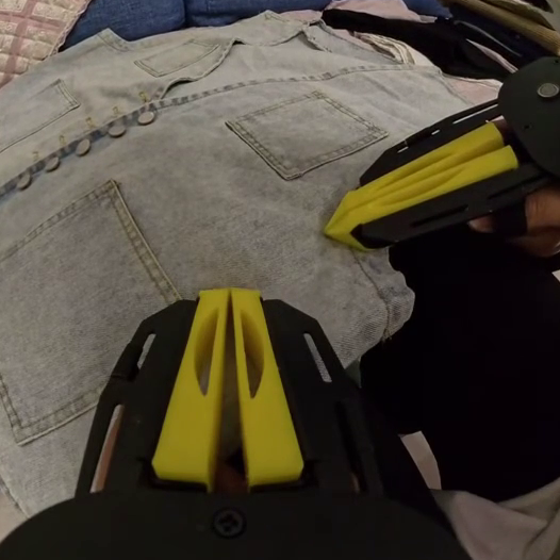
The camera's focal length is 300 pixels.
depth of the spot at (212,94)
Approx. 504 mm
how much further back is the spot at (62,214) compared to the spot at (409,228)
Approx. 70 mm
Please determine how far apart the spot at (212,94) and the spot at (62,214) are.
Approx. 359 mm
For the log: distance between the spot at (98,286) and the spot at (355,249)?
Approx. 293 mm
Is the spot at (98,286) more distant from the camera than 500 mm?
No
What's the distance from my viewpoint to the spot at (14,317)?
Approx. 263 mm
If you measured straight from the spot at (78,97) to the spot at (409,228) with a ruler, what would you get?
Approx. 761 mm
Work out whether the spot at (78,97) or the spot at (355,249) is the more distant one.
The spot at (78,97)
